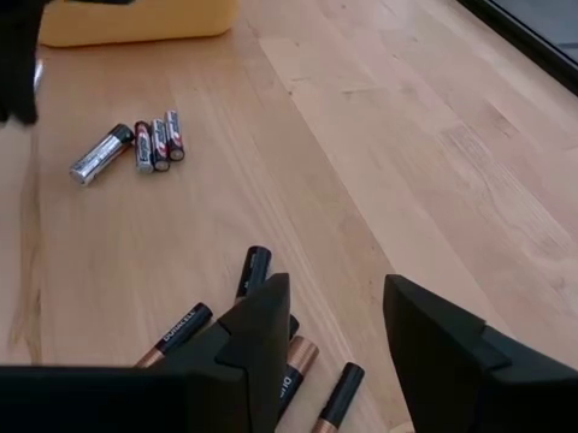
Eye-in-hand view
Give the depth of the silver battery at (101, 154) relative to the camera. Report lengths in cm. 25 cm.
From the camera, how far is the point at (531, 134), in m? 0.34 m.
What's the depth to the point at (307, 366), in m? 0.18 m.
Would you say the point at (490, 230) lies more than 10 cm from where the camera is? Yep.
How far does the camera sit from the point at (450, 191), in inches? 11 in.
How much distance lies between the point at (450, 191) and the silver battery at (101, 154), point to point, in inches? 9 in.
